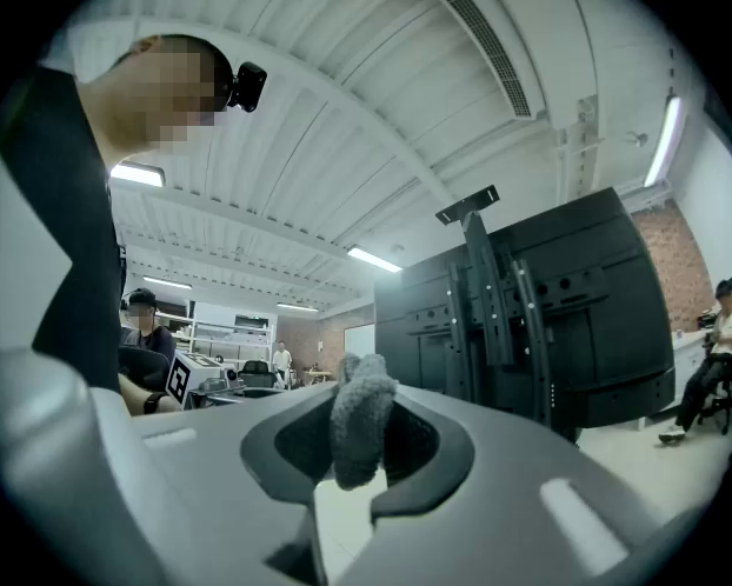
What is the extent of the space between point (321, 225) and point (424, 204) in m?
1.346

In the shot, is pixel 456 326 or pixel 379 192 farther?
pixel 379 192

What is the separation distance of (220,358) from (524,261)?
4.305 meters

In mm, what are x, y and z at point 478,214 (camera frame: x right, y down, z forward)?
(397, -276, 541)

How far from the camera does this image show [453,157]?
4.384ft

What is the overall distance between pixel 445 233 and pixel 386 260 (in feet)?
3.278

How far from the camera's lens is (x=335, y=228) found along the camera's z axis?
2377 millimetres

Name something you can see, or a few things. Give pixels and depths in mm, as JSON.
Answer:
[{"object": "grey cloth", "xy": [359, 423], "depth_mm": 65}, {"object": "stand", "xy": [491, 310], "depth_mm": 467}]

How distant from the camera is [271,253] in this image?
285.8 cm

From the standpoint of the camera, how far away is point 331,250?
269.3 cm

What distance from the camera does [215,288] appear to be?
3.756 metres

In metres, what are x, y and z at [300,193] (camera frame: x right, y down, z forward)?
(-0.724, -1.110, 1.763)

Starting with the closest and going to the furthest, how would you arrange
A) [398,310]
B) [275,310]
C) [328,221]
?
1. [398,310]
2. [328,221]
3. [275,310]

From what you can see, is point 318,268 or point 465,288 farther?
point 318,268

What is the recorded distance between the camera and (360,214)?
2140mm

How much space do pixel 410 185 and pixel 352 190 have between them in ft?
2.030

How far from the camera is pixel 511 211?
6.111 ft

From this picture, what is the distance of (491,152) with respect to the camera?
1.215 m
